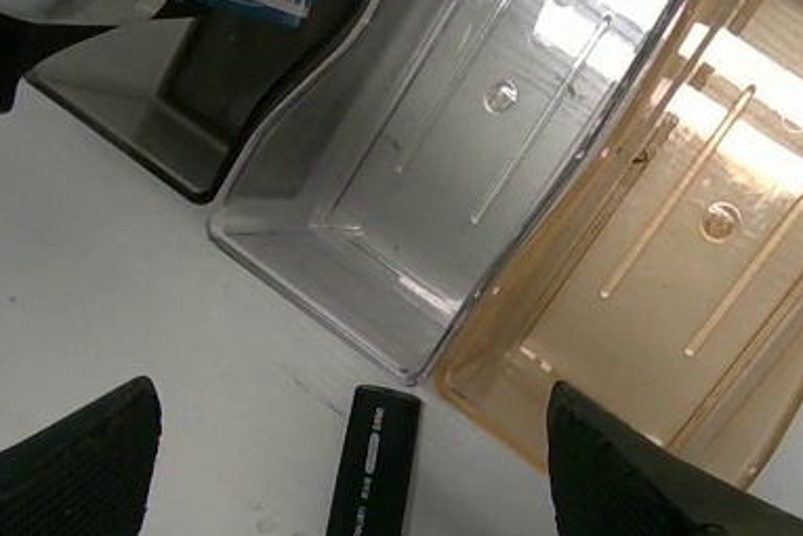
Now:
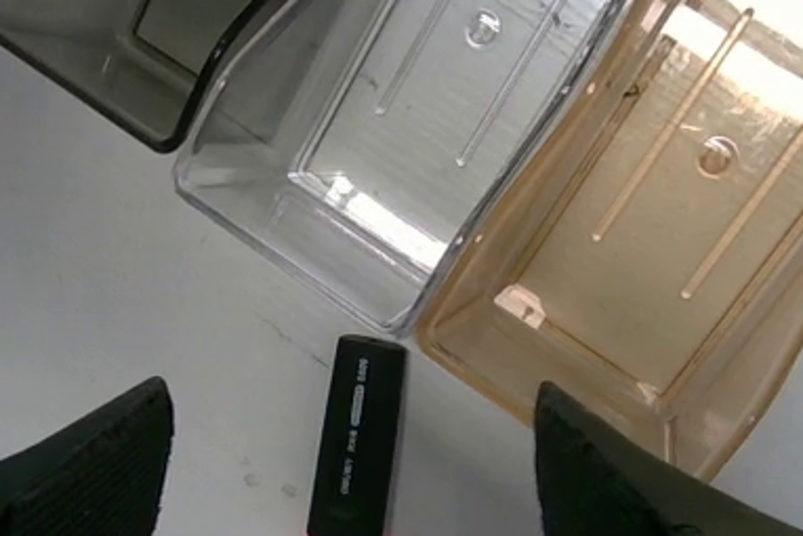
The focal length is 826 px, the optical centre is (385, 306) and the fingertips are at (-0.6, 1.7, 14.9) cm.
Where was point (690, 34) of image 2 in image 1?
[692, 112]
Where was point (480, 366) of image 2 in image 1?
[492, 412]
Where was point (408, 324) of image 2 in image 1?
[426, 371]
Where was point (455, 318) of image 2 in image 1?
[470, 366]
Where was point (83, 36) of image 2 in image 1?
[123, 93]
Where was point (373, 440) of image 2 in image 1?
[386, 488]
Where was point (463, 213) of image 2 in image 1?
[479, 267]
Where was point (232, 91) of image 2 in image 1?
[264, 147]
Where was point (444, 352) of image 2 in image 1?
[460, 396]
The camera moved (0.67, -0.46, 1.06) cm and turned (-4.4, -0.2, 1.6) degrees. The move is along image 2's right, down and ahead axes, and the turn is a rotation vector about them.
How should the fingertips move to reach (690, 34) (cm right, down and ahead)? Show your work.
In image 1: (692, 112)
Lens distortion: small, but the parallax is too slight for a reliable depth
Depth by eye ≈ 24.0 cm
Right of the camera = (x − centre x) × depth ÷ focal length = (690 − 385) × 24.0 ÷ 826 = 8.9 cm
Down from the camera = (y − centre y) × depth ÷ focal length = (34 − 306) × 24.0 ÷ 826 = -7.9 cm
From the fingertips = (right, down, depth) − fingertips = (8.9, -7.9, 24.0) − (-0.6, 1.7, 14.9) = (9.5, -9.6, 9.1) cm
Would the fingertips close on that exact spot? no
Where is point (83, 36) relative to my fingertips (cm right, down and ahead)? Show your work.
In image 1: (123, 93)
Lens distortion: small
Without the rotation = (123, 93) rotated by (4.4, 0.2, -1.6) degrees = (113, 32)
Disparity in x = 113 − 83 = 30 px
Pixels from centre = 113 − 385 = -272 px
Depth = (focal length × move right − pixels from centre × move ahead) ÷ disparity = (826 × 0.67 − (-272) × 1.06) ÷ 30 = (553.42 − (-288.32)) ÷ 30 = 841.74 ÷ 30 = 28.1 cm
Right of the camera = (x − centre x) × depth ÷ focal length = (83 − 385) × 28.1 ÷ 826 = -10.3 cm
Down from the camera = (y − centre y) × depth ÷ focal length = (36 − 306) × 28.1 ÷ 826 = -9.2 cm
From the fingertips = (right, down, depth) − fingertips = (-10.3, -9.2, 28.1) − (-0.6, 1.7, 14.9) = (-9.7, -10.9, 13.2) cm
Would the fingertips close on that exact spot? no
